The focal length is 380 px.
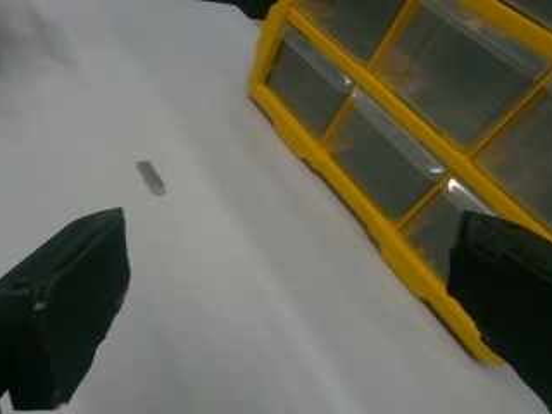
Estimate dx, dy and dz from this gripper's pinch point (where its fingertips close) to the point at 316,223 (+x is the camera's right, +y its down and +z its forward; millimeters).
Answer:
(38, 10, 261)

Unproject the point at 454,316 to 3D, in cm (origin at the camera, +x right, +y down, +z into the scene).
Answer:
(15.3, 9.4, 33.3)

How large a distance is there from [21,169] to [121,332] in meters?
0.156

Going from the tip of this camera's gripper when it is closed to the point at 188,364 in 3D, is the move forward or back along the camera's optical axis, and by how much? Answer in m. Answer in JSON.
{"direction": "forward", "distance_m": 0.122}

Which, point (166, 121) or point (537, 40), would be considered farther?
point (166, 121)

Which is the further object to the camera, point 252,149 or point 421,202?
point 252,149

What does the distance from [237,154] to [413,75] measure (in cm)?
18.1

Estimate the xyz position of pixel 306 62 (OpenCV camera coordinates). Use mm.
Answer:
(32, -156, 409)

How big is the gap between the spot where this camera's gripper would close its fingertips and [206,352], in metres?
0.167

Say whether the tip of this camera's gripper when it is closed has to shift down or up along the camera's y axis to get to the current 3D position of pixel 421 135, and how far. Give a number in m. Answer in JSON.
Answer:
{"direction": "up", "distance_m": 0.068}

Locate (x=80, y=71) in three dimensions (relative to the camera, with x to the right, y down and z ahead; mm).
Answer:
(-210, -145, 385)

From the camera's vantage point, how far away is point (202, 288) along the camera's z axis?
27.5 cm

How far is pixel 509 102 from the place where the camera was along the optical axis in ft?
0.929

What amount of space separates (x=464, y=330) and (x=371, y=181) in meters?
0.155

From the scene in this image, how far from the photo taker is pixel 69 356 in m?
0.064

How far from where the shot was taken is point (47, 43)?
0.393 m

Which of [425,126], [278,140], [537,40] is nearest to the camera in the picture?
[537,40]

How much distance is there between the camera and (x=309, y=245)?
0.348 metres

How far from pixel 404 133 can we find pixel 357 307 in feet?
0.516

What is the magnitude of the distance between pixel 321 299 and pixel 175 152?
0.634ft

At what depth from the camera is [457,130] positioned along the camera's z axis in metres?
0.314

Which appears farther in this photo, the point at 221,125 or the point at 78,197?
the point at 221,125

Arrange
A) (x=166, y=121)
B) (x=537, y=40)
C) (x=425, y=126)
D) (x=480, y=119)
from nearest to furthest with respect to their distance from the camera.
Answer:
(x=537, y=40) → (x=480, y=119) → (x=425, y=126) → (x=166, y=121)

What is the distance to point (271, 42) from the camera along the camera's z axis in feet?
1.400

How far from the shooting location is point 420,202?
13.59 inches

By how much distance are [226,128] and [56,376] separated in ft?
1.241

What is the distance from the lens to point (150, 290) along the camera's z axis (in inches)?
10.12
